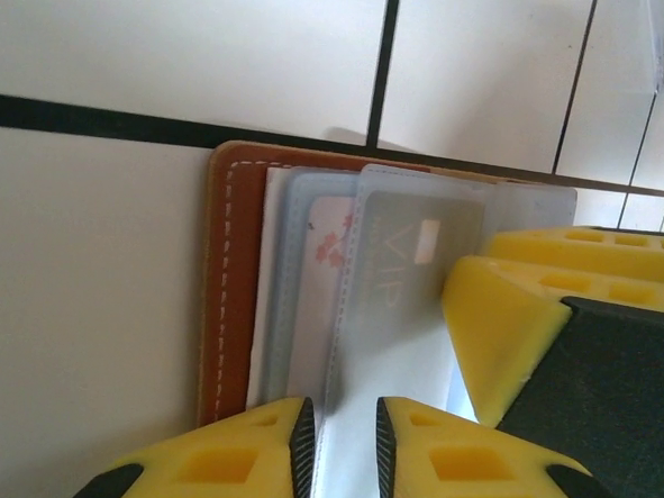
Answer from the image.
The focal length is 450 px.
The image puts the dark card at (412,264) at a depth of 11 cm.
Along the camera's viewing axis, the spot at (202,299) is 8 cm out.
The distance of the spot at (335,244) from the dark card at (412,264) is about 3 cm.
The spot at (232,396) and the spot at (202,299) sit about 2 cm from each other.
The spot at (16,456) appears at a camera distance of 7 cm.
Depth comparison of the spot at (232,396) and the spot at (18,299): the farther is the spot at (232,396).
The depth of the spot at (433,45) is 10 cm.
